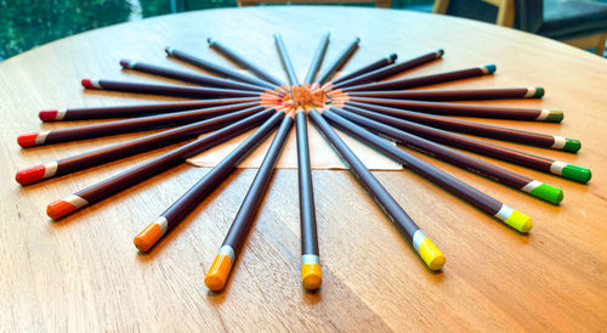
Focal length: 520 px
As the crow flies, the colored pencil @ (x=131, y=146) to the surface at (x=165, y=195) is 47 mm.
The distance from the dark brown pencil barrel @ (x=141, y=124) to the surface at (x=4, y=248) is 117 mm.
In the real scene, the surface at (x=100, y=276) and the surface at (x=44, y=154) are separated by 118 mm, point to point.
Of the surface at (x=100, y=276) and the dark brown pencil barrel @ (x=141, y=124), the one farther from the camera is the dark brown pencil barrel @ (x=141, y=124).
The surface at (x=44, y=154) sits 324 mm from the camera.
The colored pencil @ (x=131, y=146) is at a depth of 321 mm.
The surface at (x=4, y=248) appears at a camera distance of 259 mm.
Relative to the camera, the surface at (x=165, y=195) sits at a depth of 295 mm.
